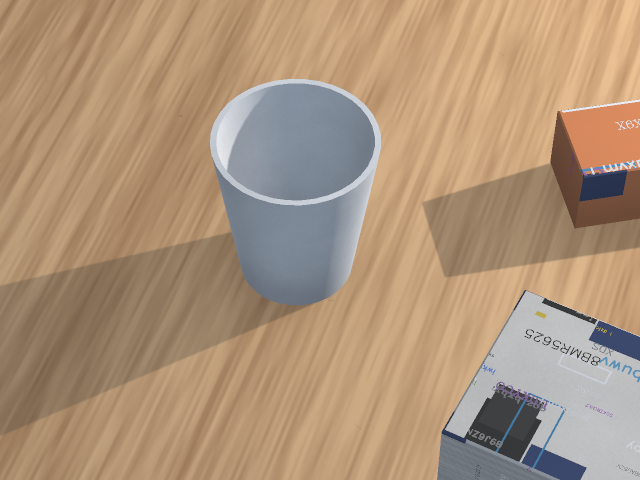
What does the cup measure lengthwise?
11.1 cm
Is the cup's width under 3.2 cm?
nope
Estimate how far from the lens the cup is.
95.7 cm
